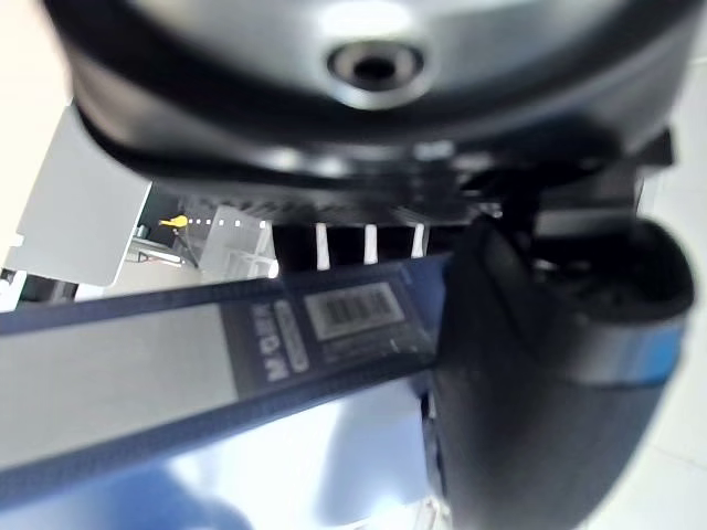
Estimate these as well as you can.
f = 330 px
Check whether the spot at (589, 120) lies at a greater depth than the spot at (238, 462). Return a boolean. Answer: False
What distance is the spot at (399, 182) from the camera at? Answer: 5.4 centimeters
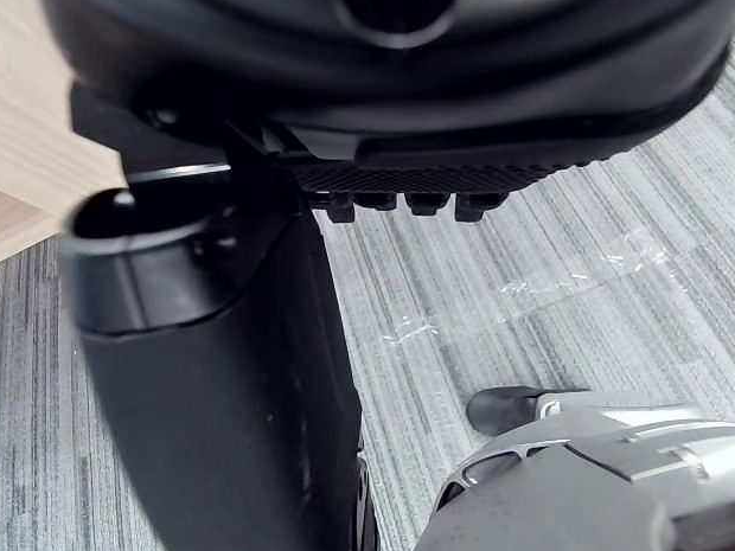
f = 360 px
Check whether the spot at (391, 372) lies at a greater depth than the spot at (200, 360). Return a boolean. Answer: True
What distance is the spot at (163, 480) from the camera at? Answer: 5.0 centimeters
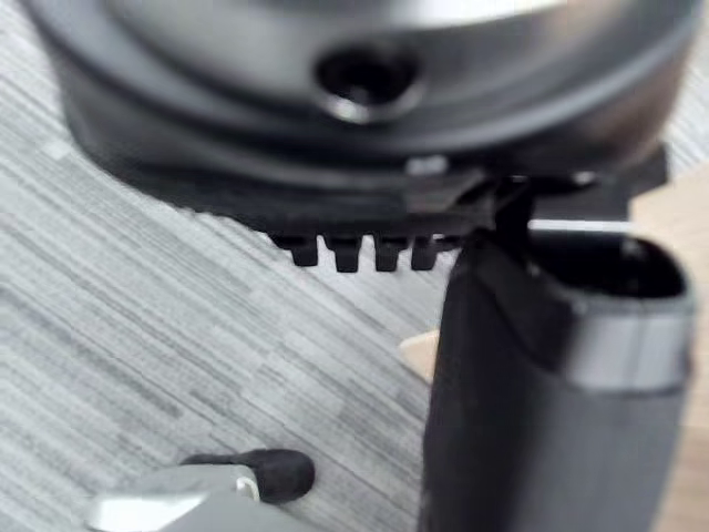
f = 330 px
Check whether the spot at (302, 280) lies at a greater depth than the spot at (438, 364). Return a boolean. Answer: True
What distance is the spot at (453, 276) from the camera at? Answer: 7.1 centimeters
